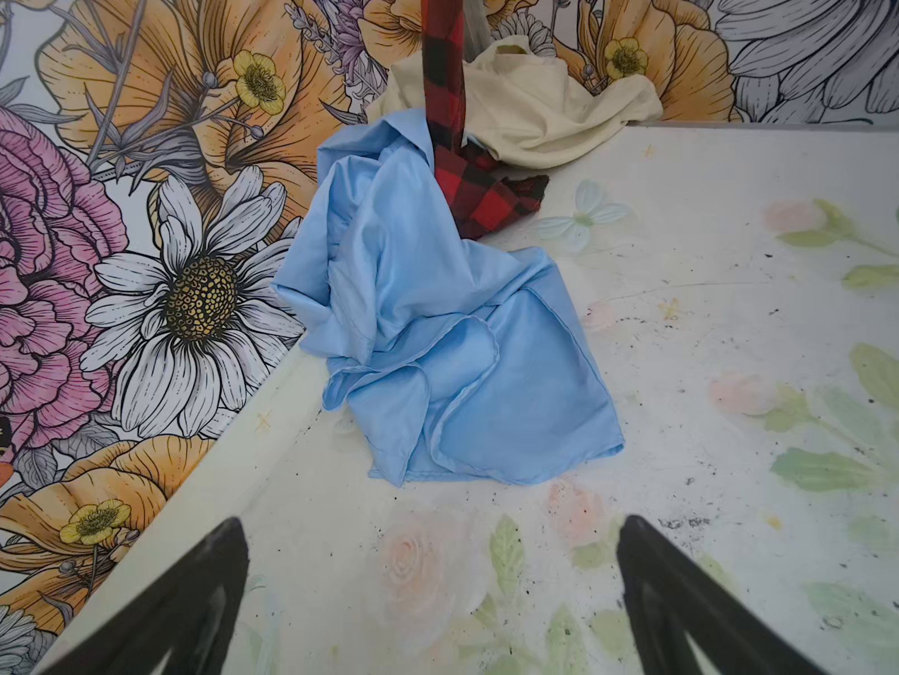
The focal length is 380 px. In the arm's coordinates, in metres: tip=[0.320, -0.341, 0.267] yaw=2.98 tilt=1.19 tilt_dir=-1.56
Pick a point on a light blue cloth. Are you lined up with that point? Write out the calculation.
Light blue cloth: pixel (442, 322)
Spot straight below the gripper: (573, 618)
Error right in the picture ≈ -0.065 m
Error up in the picture ≈ 0.225 m
Picture right, in the arm's axes = (cos(yaw), sin(yaw)) = (cos(2.98), sin(2.98)) = (-0.987, 0.161)
Picture up, in the arm's axes = (-sin(yaw), cos(yaw)) = (-0.161, -0.987)
Move = error right * picture right + error up * picture up = -0.065 * (-0.987, 0.161) + 0.225 * (-0.161, -0.987) = (0.028, -0.233) m
New position = tip + move = (0.320, -0.341) + (0.028, -0.233) = (0.348, -0.574) m
Length of the move = sqrt(0.028^2 + (-0.233)^2) = 0.235 m
Lined up (within 0.02 m)? 0.235 >= 0.02, so no
